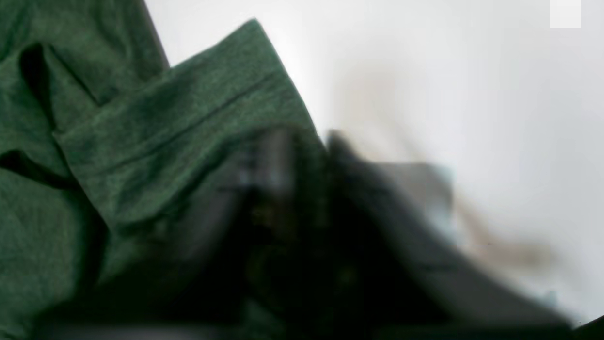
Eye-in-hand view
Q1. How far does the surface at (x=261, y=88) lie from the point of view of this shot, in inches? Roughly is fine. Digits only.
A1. 4

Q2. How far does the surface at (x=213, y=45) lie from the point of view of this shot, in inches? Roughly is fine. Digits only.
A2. 4

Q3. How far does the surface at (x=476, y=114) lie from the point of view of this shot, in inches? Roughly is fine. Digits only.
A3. 4

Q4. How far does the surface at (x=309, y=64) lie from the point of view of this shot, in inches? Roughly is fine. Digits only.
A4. 5

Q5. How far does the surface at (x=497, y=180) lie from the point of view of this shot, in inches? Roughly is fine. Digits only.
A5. 5

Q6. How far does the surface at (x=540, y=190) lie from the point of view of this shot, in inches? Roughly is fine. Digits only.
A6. 4

